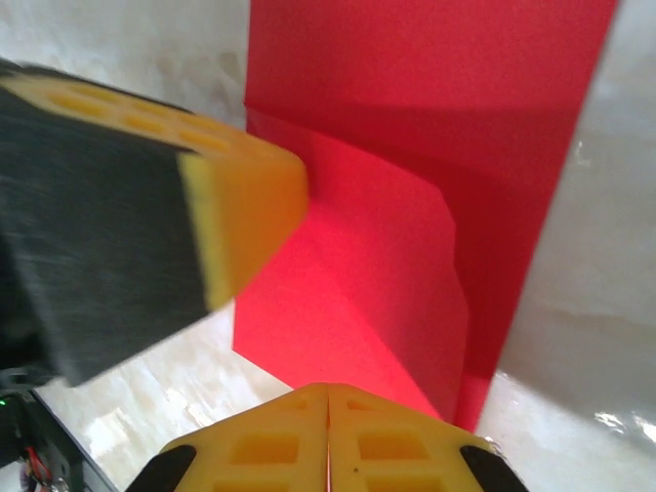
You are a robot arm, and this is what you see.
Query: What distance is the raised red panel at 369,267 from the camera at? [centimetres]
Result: Approximately 11.6 cm
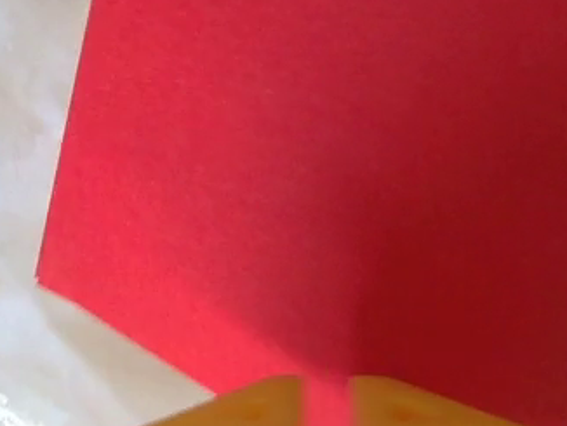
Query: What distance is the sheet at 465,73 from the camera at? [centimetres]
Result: Approximately 8.0 cm
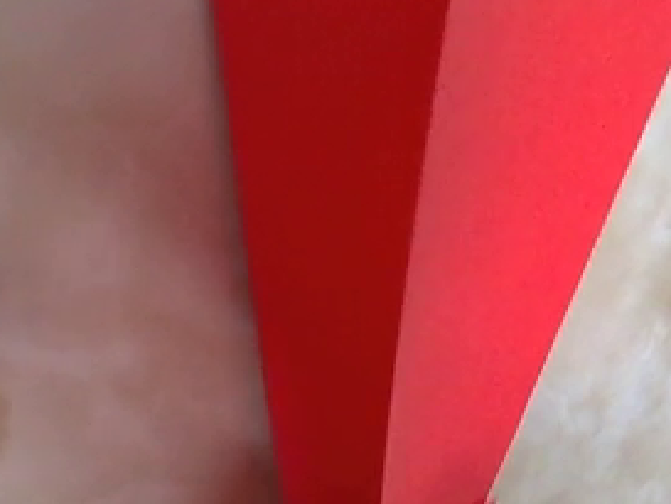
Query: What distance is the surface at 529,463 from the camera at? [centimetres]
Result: Approximately 23.7 cm
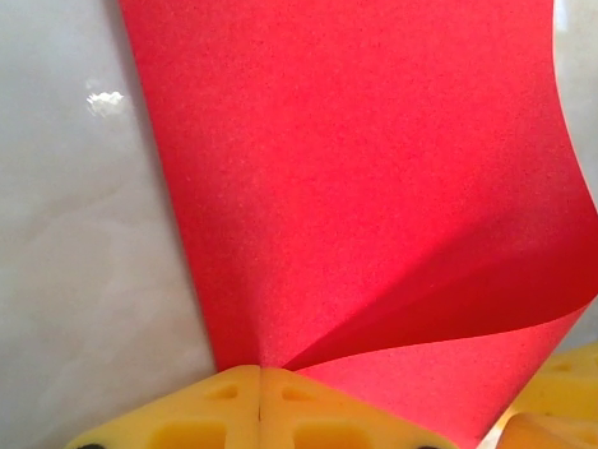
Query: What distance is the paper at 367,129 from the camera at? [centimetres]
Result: Approximately 9.4 cm
